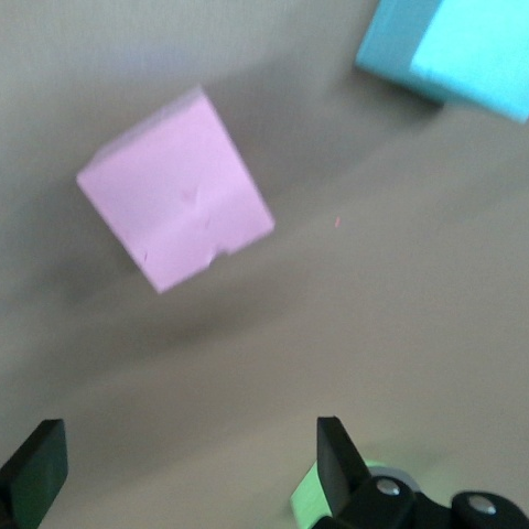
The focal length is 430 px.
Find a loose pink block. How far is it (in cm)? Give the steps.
Pixel: (175, 190)
Endpoints: (113, 232), (239, 156)
Span in pixels = √((239 − 113)² + (232 − 156)²) = 147 px
Real span ≈ 6.0 cm
Distance = focal length × real span / span in pixels = 430 × 6.0 / 147 = 17.6 cm
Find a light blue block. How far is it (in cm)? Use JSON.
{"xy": [465, 50], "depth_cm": 15.5}
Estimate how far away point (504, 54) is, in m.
0.157
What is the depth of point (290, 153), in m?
0.226
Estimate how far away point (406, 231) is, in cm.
25.5
